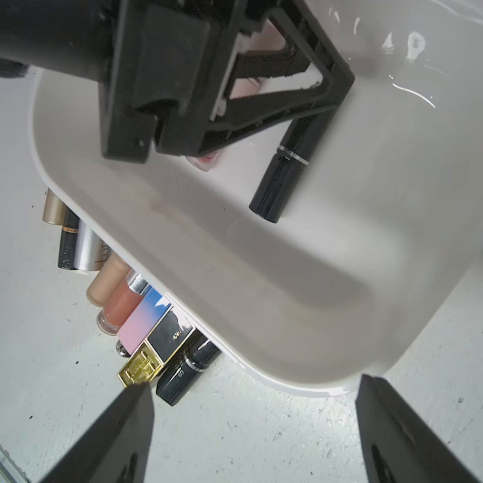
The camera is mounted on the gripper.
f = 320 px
Before grasping the black lipstick located at (286, 169), what lateral and vertical alignment move is needed?
Right: 2.5cm; up: 2.4cm.
If the end effector travels 20cm straight along where it's pointed, does it stop short of the black lipstick located at (286, 169)?
No.
